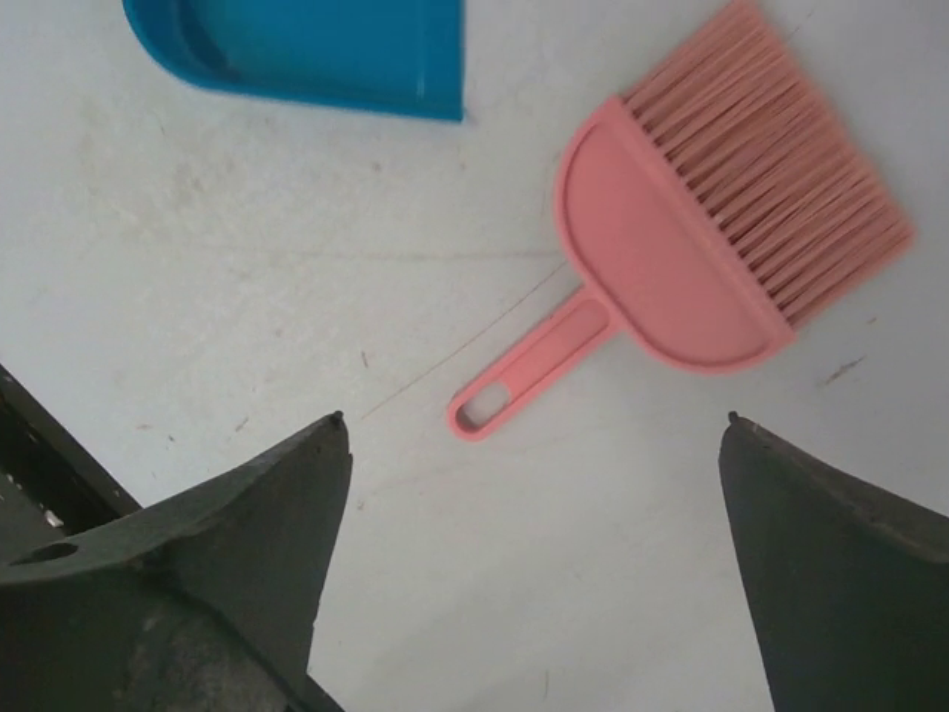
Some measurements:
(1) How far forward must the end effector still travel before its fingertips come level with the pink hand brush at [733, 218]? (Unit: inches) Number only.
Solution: 4.8
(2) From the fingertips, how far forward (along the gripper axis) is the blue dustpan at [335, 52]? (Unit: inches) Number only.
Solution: 6.2
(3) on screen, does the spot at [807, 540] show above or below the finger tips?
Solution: below
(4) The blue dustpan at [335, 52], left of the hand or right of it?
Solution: left
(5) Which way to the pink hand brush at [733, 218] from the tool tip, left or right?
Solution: right
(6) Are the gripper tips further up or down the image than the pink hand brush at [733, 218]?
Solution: down
